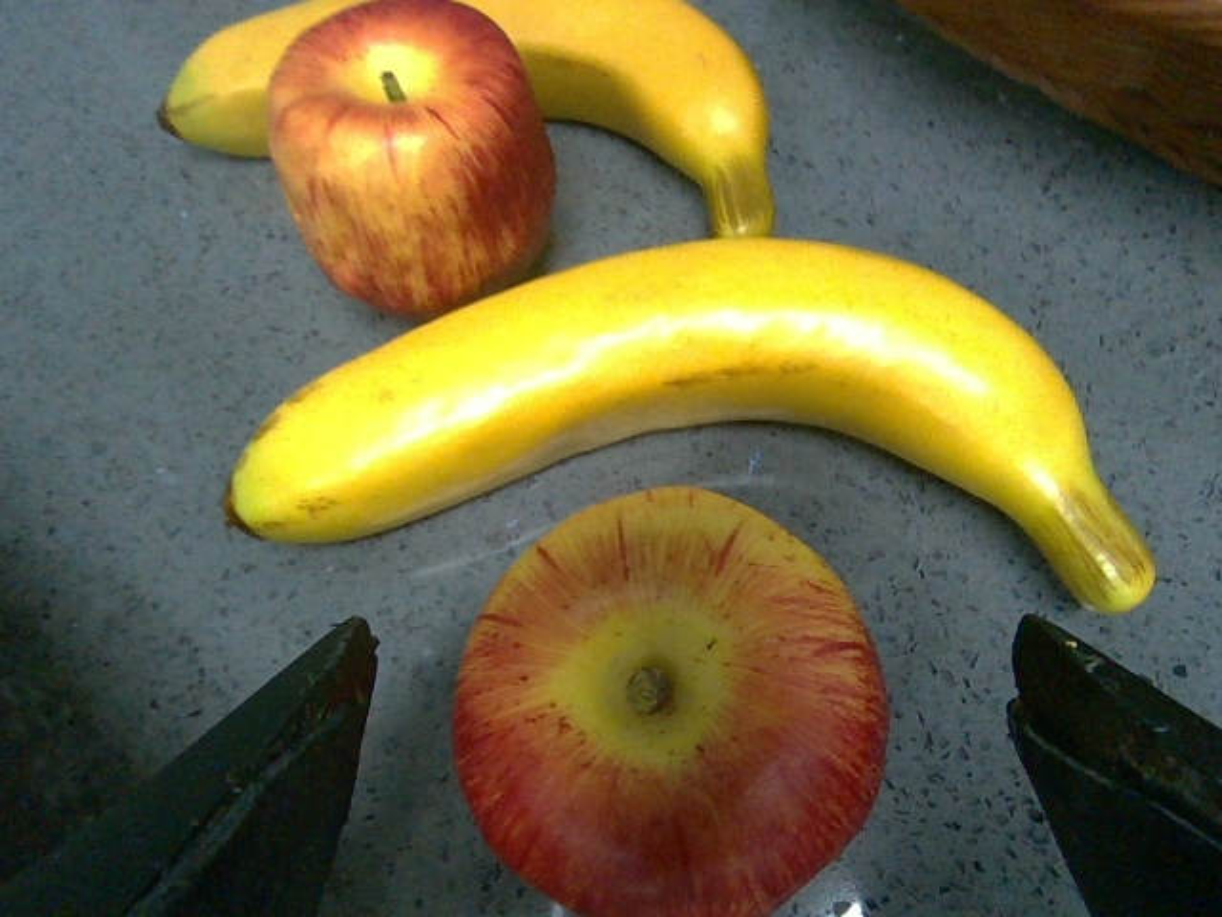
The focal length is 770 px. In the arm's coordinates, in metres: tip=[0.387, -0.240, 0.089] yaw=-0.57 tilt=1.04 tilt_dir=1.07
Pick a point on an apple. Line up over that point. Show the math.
Apple: at (673, 692)
Where the gripper would land: (678, 649)
Offset right in the picture: about -0.001 m
Offset up in the picture: about -0.006 m
Picture right, in the arm's axes = (cos(yaw), sin(yaw)) = (cos(-0.57), sin(-0.57)) = (0.842, -0.540)
Picture up, in the arm's axes = (-sin(yaw), cos(yaw)) = (0.540, 0.842)
Move = offset right * picture right + offset up * picture up = -0.001 * (0.842, -0.540) + (-0.006) * (0.540, 0.842) = (-0.004, -0.005) m
Goal = tip + move = (0.387, -0.240) + (-0.004, -0.005) = (0.383, -0.245) m
Length of the move = sqrt((-0.004)^2 + (-0.005)^2) = 0.006 m
Lined up already (within 0.02 m)? 0.006 < 0.02, so yes
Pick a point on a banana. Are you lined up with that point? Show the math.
Banana: at (854, 342)
Where the gripper would land: (678, 649)
Offset right in the picture: about 0.038 m
Offset up in the picture: about 0.068 m
Picture right, in the arm's axes = (cos(yaw), sin(yaw)) = (cos(-0.57), sin(-0.57)) = (0.842, -0.540)
Picture up, in the arm's axes = (-sin(yaw), cos(yaw)) = (0.540, 0.842)
Move = offset right * picture right + offset up * picture up = 0.038 * (0.842, -0.540) + 0.068 * (0.540, 0.842) = (0.069, 0.037) m
Goal = tip + move = (0.387, -0.240) + (0.069, 0.037) = (0.456, -0.203) m
Length of the move = sqrt(0.069^2 + 0.037^2) = 0.078 m
Lined up (within 0.02 m)? 0.078 >= 0.02, so no
